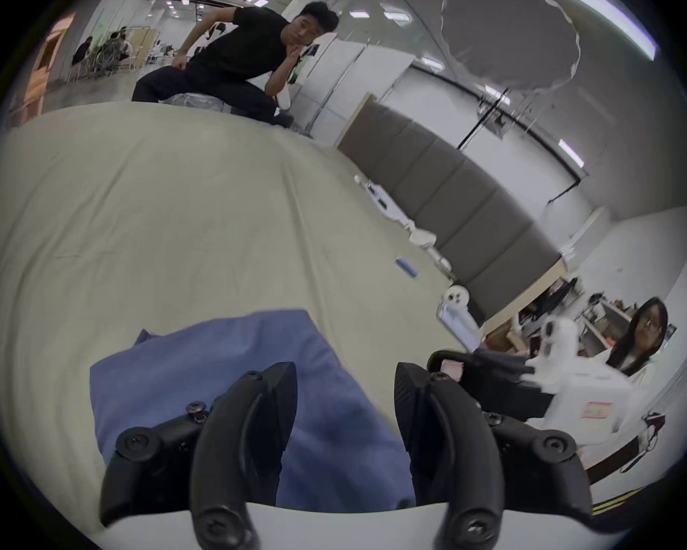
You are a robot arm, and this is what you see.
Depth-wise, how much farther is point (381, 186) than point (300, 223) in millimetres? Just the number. 503
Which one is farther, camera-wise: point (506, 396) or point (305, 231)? point (305, 231)
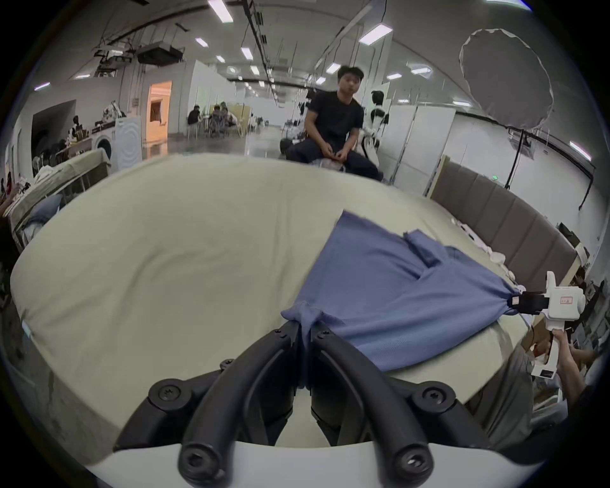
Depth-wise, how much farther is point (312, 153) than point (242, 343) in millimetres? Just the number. 1062
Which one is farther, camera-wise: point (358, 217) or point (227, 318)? point (358, 217)
